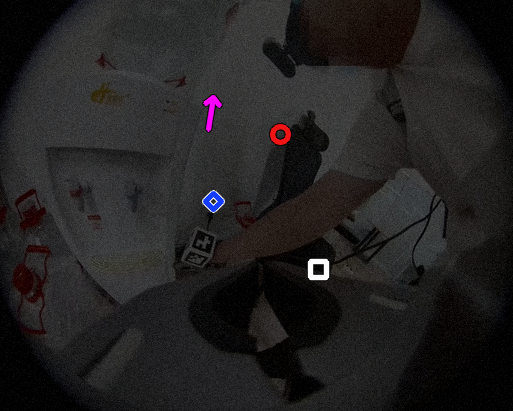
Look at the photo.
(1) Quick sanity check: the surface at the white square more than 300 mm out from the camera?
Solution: yes
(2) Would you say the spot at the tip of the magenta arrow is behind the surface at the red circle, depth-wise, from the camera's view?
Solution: no
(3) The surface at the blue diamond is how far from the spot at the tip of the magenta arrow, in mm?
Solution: About 499 mm, straight-line.
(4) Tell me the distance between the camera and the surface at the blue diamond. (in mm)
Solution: 660 mm or so.
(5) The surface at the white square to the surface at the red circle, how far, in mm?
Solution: Estimated: 807 mm.
